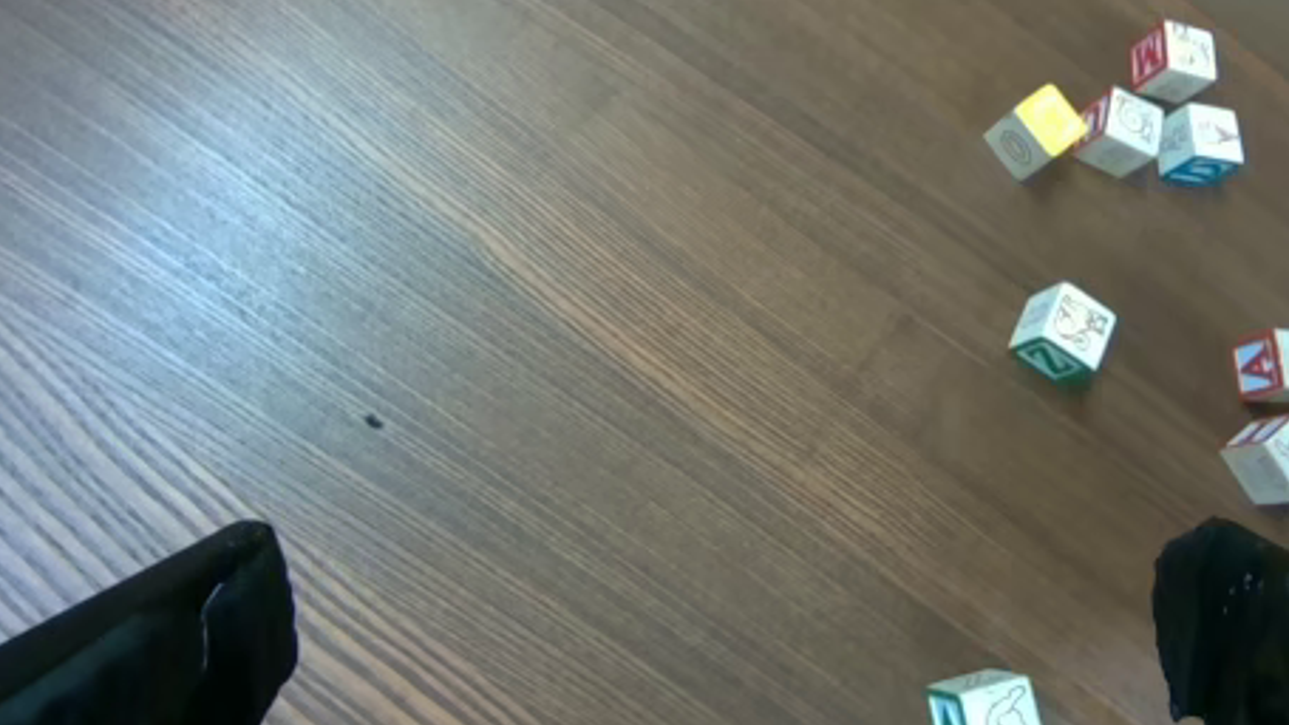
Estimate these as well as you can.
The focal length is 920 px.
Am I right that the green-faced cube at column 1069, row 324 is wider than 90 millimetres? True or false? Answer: false
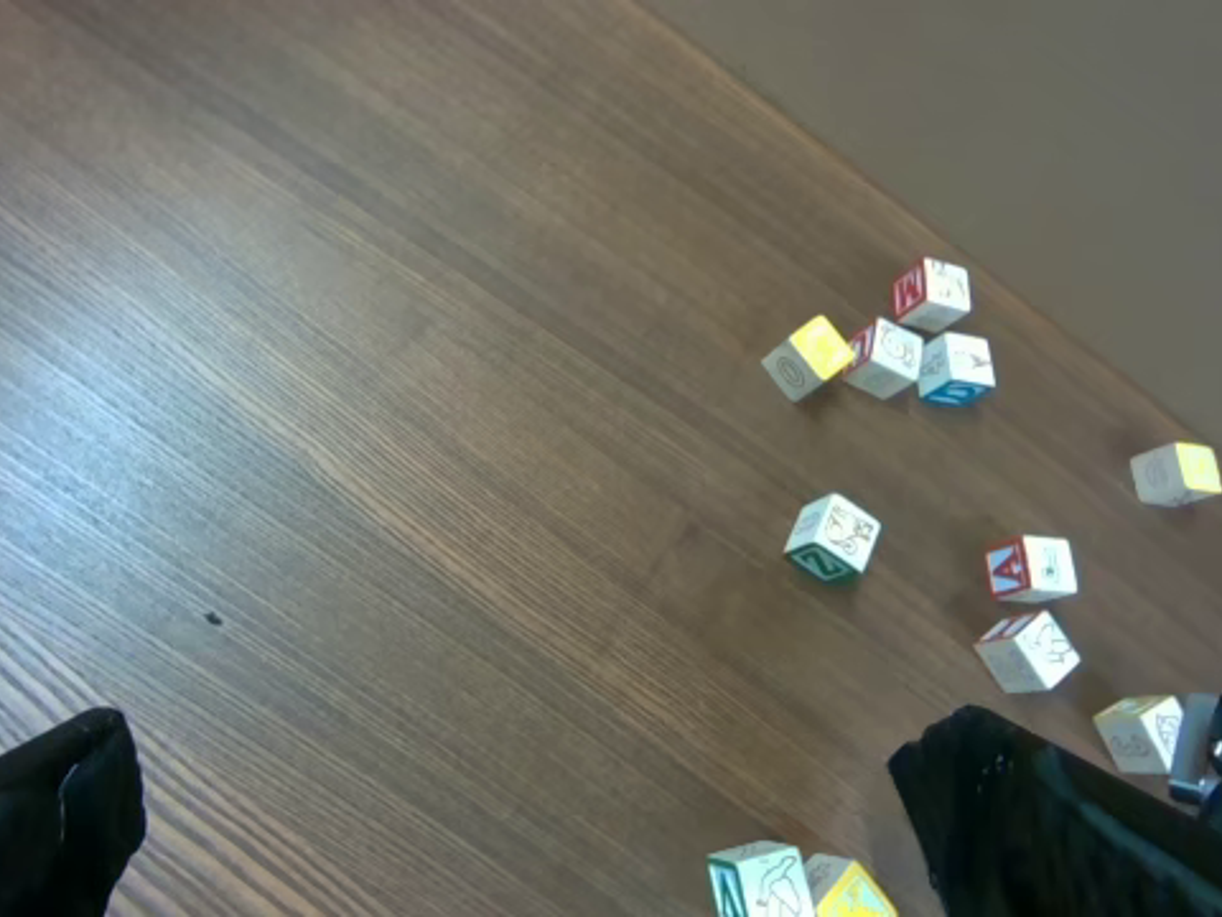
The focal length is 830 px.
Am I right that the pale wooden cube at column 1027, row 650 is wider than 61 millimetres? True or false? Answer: false
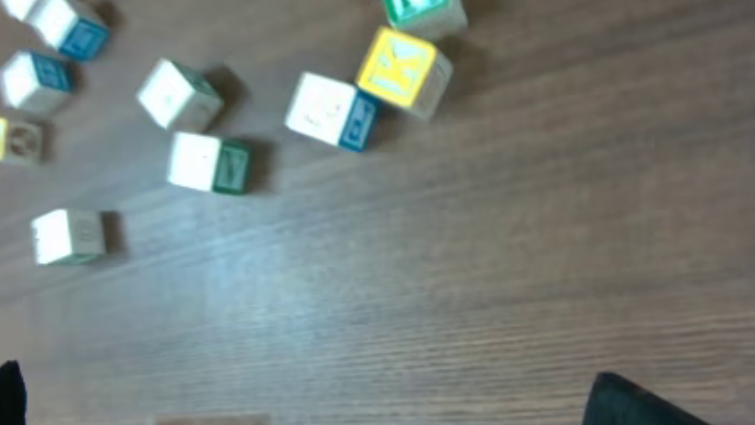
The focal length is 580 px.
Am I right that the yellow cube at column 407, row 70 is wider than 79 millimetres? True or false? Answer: false
